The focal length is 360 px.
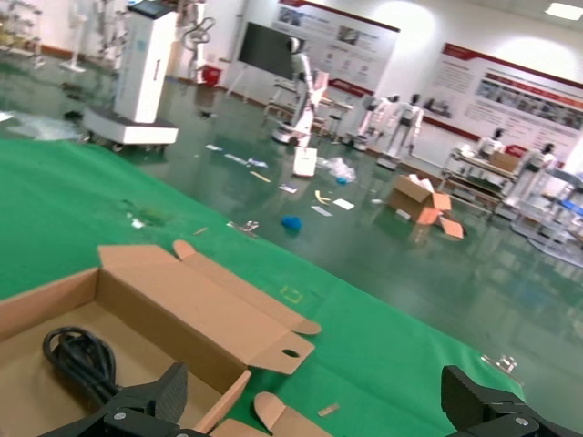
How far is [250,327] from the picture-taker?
499mm

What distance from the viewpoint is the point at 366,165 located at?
6.087m

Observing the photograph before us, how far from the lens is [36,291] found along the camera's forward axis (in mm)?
391

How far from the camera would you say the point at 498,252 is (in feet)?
14.805

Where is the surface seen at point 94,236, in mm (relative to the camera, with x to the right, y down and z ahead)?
(-336, 26, 598)

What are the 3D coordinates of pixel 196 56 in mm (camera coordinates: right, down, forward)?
(-797, -1348, 2911)

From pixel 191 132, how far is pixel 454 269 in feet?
11.071

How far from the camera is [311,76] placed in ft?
16.862

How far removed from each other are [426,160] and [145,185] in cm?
603.6

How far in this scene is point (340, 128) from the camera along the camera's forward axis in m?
6.611

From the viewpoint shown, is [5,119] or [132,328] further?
[5,119]

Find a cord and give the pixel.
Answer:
(79, 360)

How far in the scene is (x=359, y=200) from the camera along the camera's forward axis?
14.563 feet

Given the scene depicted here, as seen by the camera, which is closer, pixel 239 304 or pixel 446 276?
pixel 239 304

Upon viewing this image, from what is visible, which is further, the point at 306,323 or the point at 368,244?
the point at 368,244

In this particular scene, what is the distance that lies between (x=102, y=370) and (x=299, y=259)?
1.581 feet

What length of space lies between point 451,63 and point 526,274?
3515 millimetres

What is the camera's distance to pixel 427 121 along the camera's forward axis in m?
6.021
